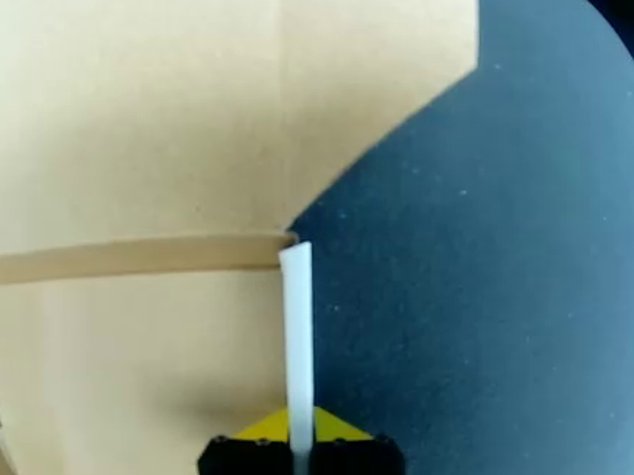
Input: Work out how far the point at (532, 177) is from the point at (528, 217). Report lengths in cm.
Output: Measured in 3D, the distance from the point at (532, 177) to the point at (528, 217) is 2.4cm.
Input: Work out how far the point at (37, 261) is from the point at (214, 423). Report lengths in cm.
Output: Measured in 3D, the distance from the point at (37, 261) to the point at (214, 423) is 11.4cm.
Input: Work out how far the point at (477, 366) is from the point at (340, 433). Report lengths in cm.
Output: Measured in 3D, the distance from the point at (477, 366) to the point at (340, 433) is 6.8cm.
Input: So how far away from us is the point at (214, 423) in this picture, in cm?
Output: The camera depth at the point at (214, 423) is 9.5cm.
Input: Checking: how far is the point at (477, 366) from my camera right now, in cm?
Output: The point at (477, 366) sits 10.6cm from the camera.
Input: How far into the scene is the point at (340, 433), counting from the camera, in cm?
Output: The photo places the point at (340, 433) at a depth of 7.6cm.
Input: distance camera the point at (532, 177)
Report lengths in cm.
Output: The point at (532, 177) is at a depth of 12.4cm.
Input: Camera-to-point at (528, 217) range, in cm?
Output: The depth of the point at (528, 217) is 12.0cm.
